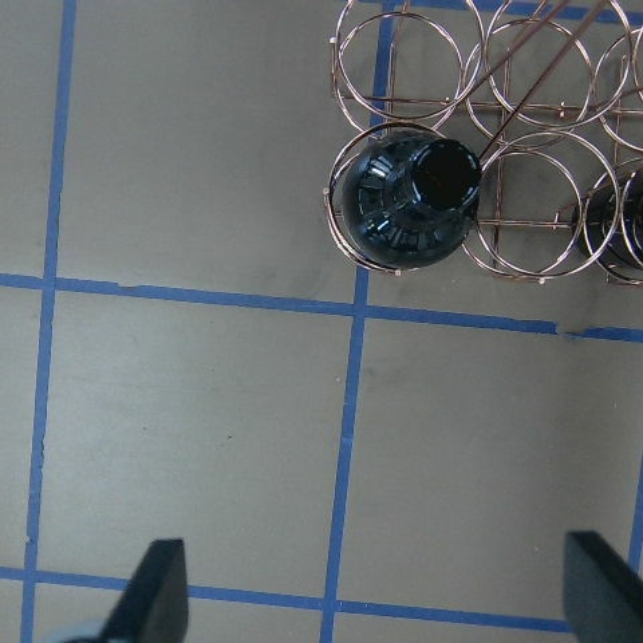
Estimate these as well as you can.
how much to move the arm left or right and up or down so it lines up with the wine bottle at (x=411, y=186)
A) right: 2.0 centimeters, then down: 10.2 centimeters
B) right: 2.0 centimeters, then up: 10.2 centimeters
B) right: 2.0 centimeters, then up: 10.2 centimeters
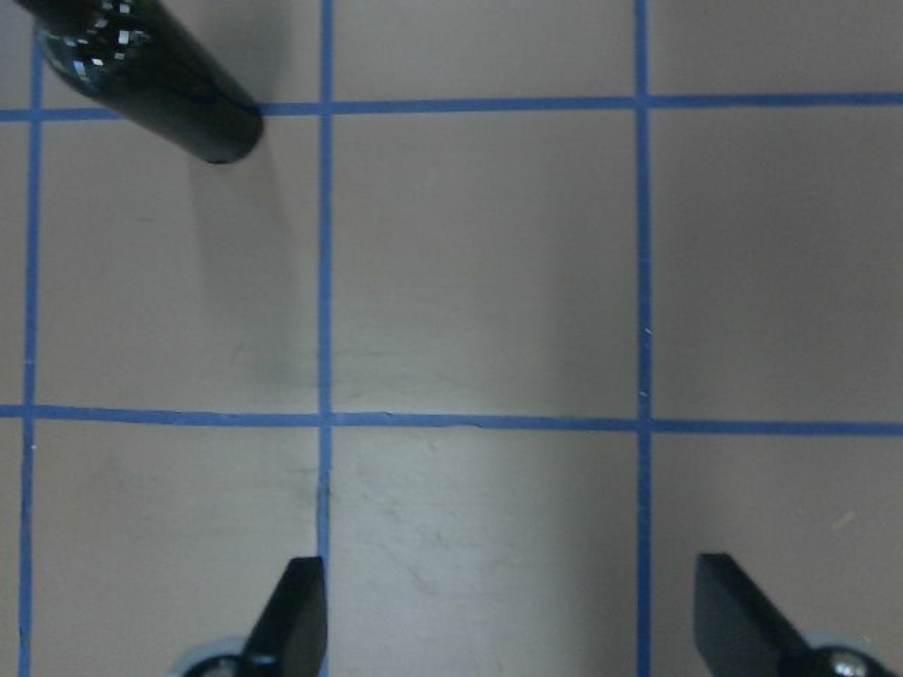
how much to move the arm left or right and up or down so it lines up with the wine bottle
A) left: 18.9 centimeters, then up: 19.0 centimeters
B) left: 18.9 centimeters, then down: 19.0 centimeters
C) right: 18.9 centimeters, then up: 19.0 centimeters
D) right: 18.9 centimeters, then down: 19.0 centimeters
A) left: 18.9 centimeters, then up: 19.0 centimeters
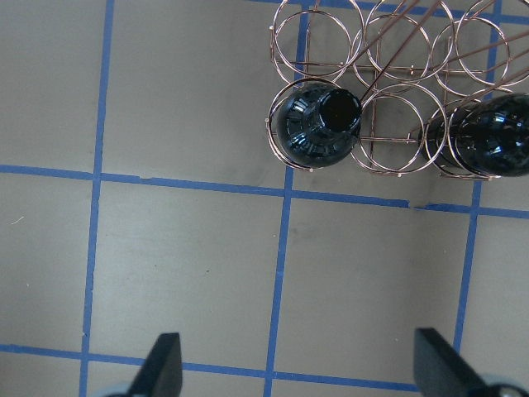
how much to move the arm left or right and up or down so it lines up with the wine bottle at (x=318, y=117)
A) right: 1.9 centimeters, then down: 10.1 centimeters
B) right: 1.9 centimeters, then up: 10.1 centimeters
B) right: 1.9 centimeters, then up: 10.1 centimeters
